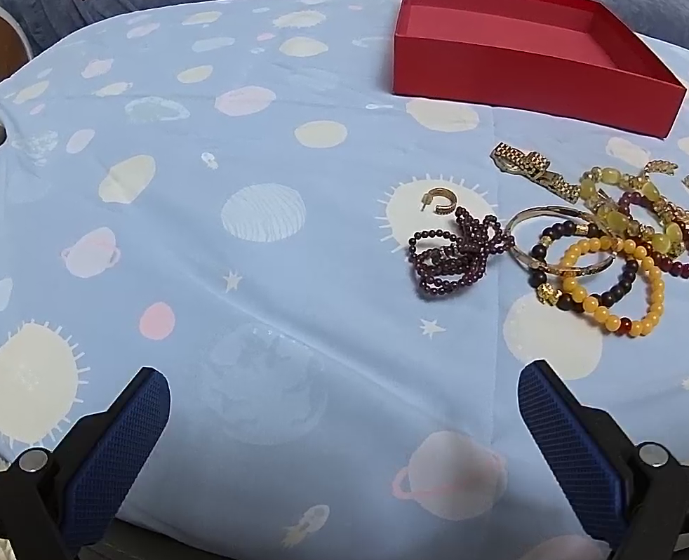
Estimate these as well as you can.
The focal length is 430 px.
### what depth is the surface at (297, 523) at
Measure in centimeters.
13.7 centimeters from the camera.

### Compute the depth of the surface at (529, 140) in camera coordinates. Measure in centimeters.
Approximately 26.7 centimeters.

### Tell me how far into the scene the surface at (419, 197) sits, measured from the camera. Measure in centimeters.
23.5 centimeters or so.

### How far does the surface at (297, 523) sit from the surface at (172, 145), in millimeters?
My estimate is 249 millimeters.

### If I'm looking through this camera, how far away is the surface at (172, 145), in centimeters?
27.4 centimeters or so.

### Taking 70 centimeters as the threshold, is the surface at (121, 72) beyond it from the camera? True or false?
false

